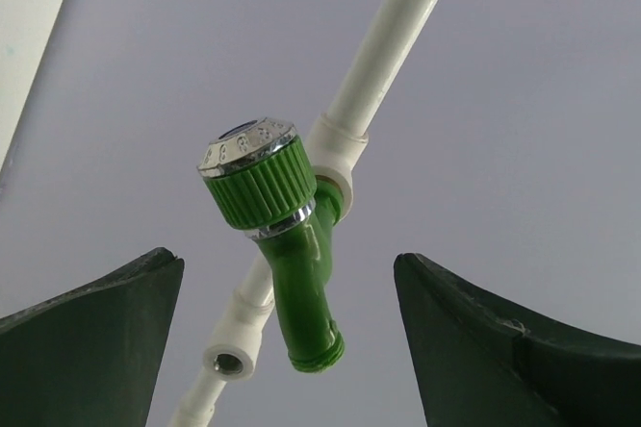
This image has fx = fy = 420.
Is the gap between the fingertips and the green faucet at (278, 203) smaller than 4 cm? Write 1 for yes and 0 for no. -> 1
